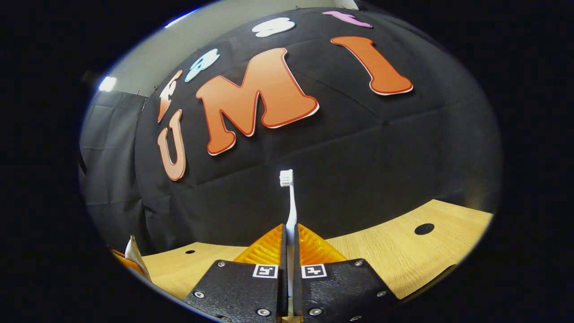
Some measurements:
Q: depth of the point at (369, 258)
Tell me briefly.
A: 20.0 cm or so.
Q: What's the distance from my viewpoint to the point at (310, 218)? Tell me briefly.
A: Roughly 37.8 cm.
Q: I'm wondering how far the point at (193, 73) is from the point at (262, 153). Tell me briefly.
A: Just about 61.9 cm.
Q: What's the z-distance of the point at (262, 153) from the camera? Tell me briefly.
A: Approximately 38.6 cm.
Q: Pick the nearer of the point at (341, 240) and the point at (193, 73). Tell me briefly.
A: It's the point at (341, 240).
Q: Camera distance of the point at (350, 93)? Tell me briefly.
A: Estimated at 29.9 cm.
